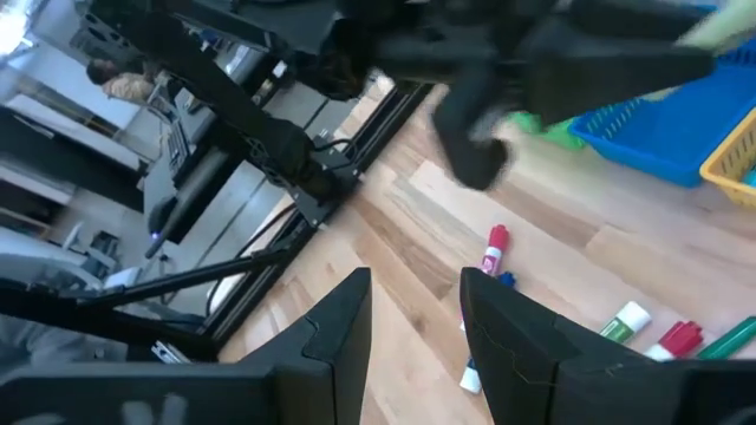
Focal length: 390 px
Q: how far ahead of the gripper tips is the blue bin at (657,136) along its axis
Use cm.
A: 27 cm
Q: Is the yellow bin at (730,161) still farther away than 30 cm along the line the tool tip is pointing?
A: Nope
Q: quick check: the blue bin at (657,136) left or right of the tool tip
A: Right
Q: For alignment with the yellow bin at (730,161), is a rightward move of the end effector required?
A: Yep
